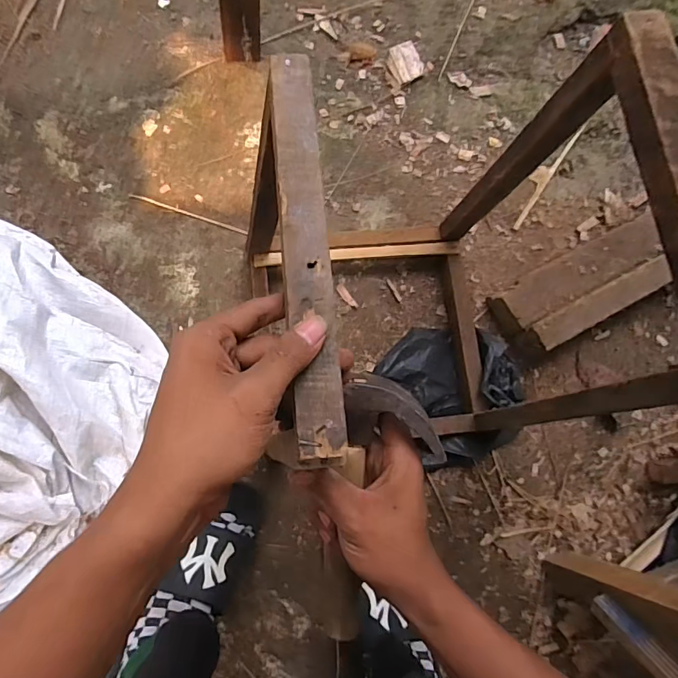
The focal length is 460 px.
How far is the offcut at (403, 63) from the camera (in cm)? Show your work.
Opposite edges: (397, 44), (412, 82)
True span ≈ 6.7 cm
Apparent span = √((412 - 397)² + (82 - 44)²) = 41 px
Depth = focal length · true span / apparent span = 460 · 6.7 / 41 = 75.2 cm
